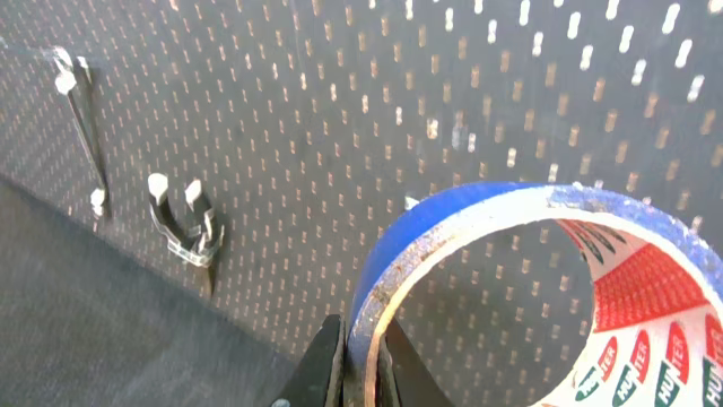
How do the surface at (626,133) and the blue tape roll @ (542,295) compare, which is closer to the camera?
The surface at (626,133)
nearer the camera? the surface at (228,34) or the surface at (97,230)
The surface at (228,34)
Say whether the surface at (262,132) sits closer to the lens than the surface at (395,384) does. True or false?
False
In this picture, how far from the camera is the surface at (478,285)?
26.9 centimetres
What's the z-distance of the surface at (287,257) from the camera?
34.6 centimetres
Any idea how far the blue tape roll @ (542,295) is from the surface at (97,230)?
51.6 centimetres
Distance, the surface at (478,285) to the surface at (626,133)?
13.3 centimetres
